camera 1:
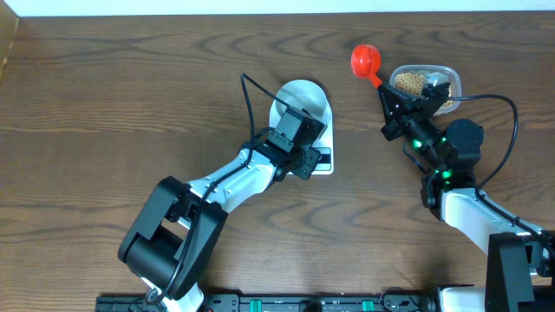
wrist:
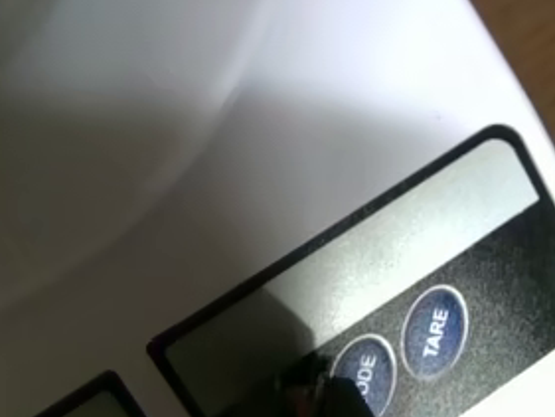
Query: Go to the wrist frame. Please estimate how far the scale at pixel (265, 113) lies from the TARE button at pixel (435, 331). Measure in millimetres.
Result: 45 millimeters.
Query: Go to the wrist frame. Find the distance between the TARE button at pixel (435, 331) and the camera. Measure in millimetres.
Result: 105 millimeters.
